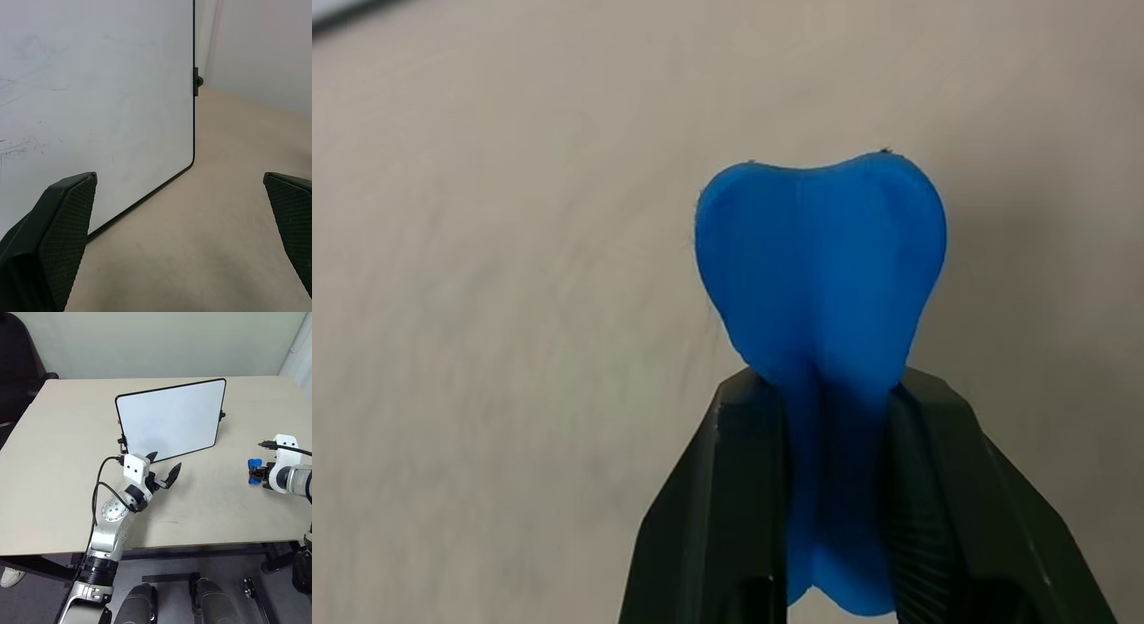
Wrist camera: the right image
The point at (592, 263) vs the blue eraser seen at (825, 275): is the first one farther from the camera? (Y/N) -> Y.
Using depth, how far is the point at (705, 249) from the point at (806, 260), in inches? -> 0.5 inches.
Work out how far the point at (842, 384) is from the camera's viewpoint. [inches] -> 3.3 inches.
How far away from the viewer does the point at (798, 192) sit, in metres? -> 0.083 metres.
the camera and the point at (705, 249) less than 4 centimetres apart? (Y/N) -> N.
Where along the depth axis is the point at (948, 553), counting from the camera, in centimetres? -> 6.1 centimetres.
